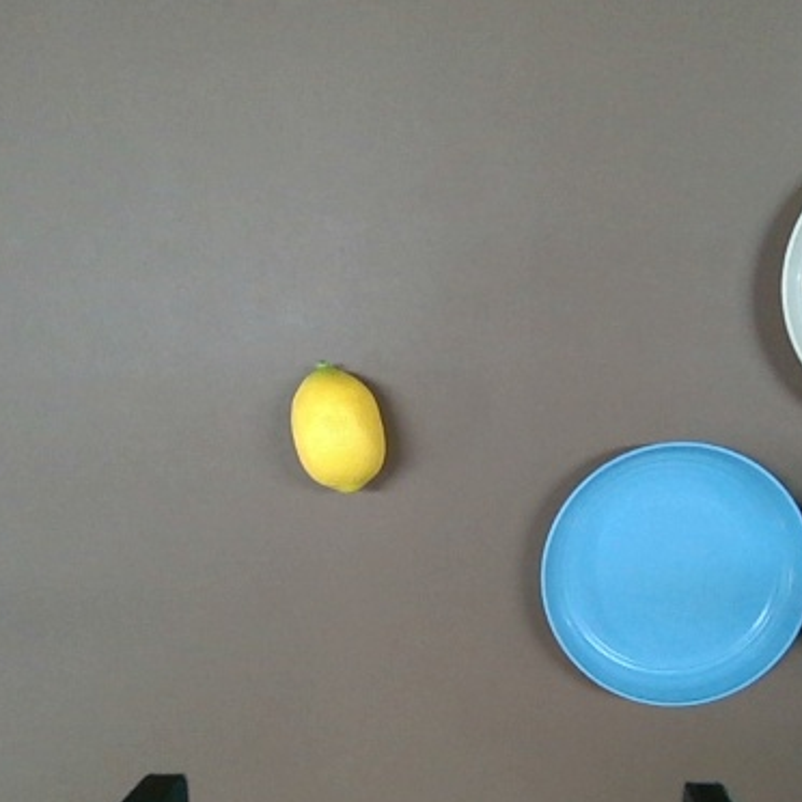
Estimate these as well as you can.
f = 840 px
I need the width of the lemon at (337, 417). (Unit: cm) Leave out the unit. 6.0
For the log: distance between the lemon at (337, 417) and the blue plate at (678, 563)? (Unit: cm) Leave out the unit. 27.1
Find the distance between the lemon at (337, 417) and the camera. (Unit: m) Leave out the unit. 0.551
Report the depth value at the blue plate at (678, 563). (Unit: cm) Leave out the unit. 62.3
